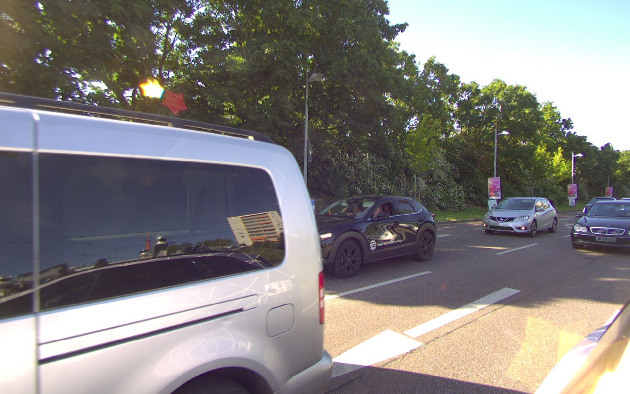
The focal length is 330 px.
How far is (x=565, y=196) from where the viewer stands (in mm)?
40867

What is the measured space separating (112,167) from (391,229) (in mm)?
6070

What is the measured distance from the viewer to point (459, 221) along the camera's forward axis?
63.9ft

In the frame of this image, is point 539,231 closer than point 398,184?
Yes

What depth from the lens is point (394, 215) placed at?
699cm

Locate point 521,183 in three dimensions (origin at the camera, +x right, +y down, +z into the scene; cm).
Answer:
(2441, -159, 3898)

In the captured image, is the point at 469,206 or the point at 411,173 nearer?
the point at 411,173

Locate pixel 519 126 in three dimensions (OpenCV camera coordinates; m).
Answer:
(16.91, -5.57, 27.12)

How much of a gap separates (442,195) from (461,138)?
10.4 meters

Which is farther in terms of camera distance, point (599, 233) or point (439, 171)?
point (439, 171)

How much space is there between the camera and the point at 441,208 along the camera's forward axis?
79.0 feet

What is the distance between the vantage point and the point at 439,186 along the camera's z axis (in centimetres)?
2617

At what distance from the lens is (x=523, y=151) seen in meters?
28.1

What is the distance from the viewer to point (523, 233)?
508 inches

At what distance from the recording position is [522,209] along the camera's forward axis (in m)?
13.0

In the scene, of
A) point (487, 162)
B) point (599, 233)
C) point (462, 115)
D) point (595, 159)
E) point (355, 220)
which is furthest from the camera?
point (595, 159)

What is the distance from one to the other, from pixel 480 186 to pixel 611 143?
36.0m

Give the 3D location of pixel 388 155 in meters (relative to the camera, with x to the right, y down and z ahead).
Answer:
(5.57, -3.03, 24.78)

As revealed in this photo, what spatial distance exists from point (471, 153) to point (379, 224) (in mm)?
29552

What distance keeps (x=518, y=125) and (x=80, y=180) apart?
32.0m

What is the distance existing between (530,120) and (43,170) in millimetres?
32583

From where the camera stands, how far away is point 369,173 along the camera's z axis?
2131 cm

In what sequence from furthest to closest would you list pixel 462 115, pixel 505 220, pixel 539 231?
1. pixel 462 115
2. pixel 539 231
3. pixel 505 220
